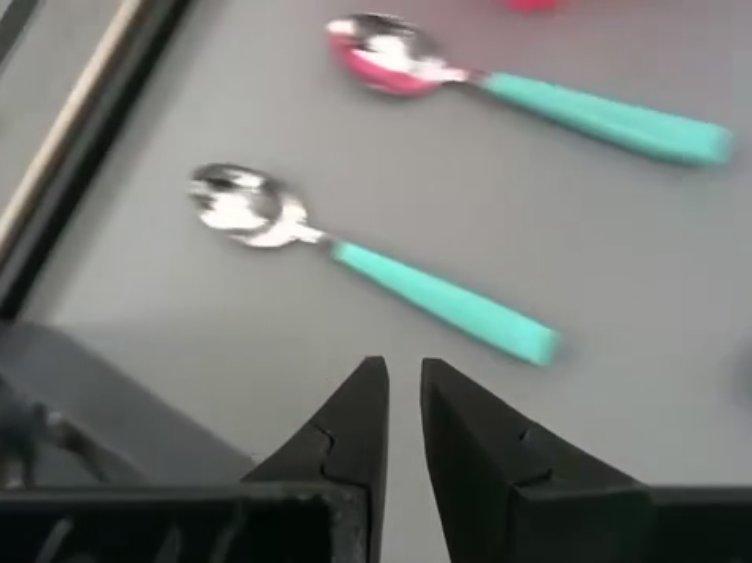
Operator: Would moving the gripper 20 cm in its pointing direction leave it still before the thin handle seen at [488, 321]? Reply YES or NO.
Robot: NO
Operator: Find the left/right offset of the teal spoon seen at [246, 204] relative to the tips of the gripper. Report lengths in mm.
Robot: left 66
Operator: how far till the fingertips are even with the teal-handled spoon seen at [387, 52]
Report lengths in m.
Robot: 0.180
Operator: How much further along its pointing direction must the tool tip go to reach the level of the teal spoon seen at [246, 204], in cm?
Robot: 15.5
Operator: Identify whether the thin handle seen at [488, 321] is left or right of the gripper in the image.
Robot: right
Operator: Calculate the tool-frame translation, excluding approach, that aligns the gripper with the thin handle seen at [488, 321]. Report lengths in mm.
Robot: right 50, down 40
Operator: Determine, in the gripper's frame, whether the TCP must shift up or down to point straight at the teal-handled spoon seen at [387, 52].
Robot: up
